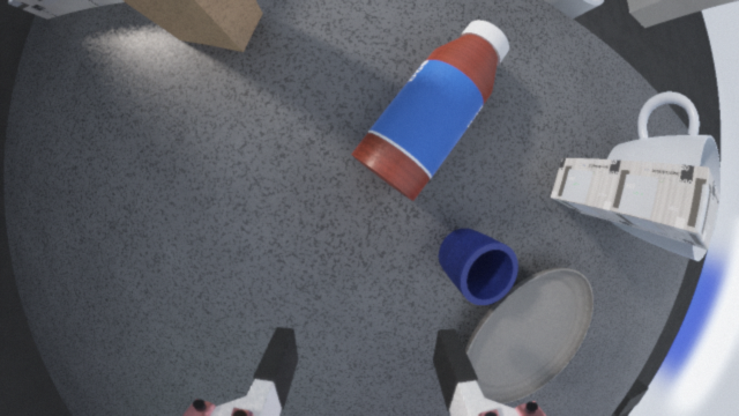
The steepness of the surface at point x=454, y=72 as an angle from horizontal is 17°.
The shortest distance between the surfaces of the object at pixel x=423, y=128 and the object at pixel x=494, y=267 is 40 mm.
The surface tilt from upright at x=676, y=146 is 1°.
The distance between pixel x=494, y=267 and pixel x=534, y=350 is 129 mm.
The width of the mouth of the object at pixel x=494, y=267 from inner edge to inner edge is 31 mm.
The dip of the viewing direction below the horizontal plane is 79°.
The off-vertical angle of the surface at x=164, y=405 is 90°.
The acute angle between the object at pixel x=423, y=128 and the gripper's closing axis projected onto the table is 54°.
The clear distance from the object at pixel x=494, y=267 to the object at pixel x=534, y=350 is 26 mm.
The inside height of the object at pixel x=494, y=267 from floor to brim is 39 mm.
